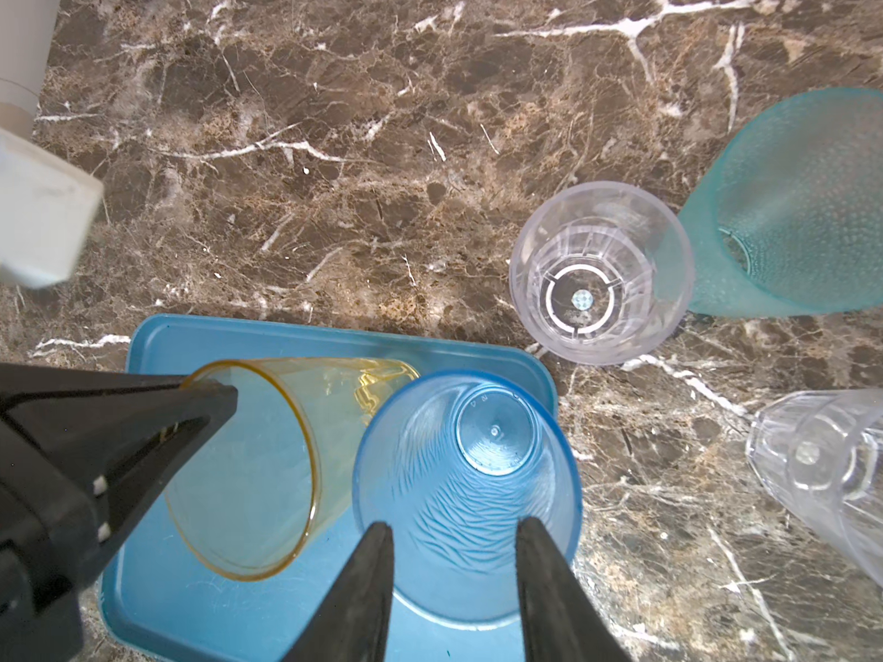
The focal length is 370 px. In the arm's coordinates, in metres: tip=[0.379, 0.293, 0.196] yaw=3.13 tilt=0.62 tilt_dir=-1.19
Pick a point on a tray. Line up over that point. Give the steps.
Tray: pixel (185, 614)
Spot straight below the gripper: (515, 431)
Gap right in the image ≈ -0.283 m
Gap up in the image ≈ -0.156 m
Image right, in the arm's axes = (cos(yaw), sin(yaw)) = (cos(3.13), sin(3.13)) = (-1.000, 0.012)
Image up, in the arm's axes = (-sin(yaw), cos(yaw)) = (-0.012, -1.000)
Move = gap right · image right + gap up · image up = -0.283 · (-1.000, 0.012) + (-0.156) · (-0.012, -1.000) = (0.285, 0.153) m
Target = tip + move = (0.379, 0.293) + (0.285, 0.153) = (0.664, 0.446) m
Distance to move = √(0.285² + 0.153²) = 0.323 m
Already lined up (within 0.02 m)? 0.323 ≥ 0.02, so no
